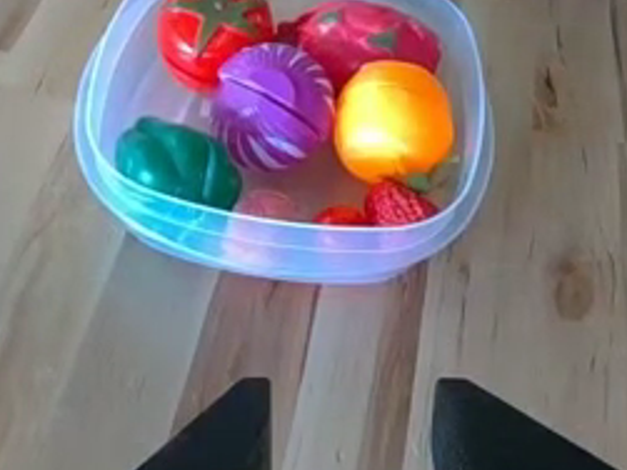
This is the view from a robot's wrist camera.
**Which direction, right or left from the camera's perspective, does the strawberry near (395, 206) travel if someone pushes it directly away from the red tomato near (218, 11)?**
Right

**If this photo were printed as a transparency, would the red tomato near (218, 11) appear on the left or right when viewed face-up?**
Left

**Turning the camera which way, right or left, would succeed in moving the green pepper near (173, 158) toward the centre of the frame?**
Left

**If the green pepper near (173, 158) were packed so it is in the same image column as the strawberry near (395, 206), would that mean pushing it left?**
No

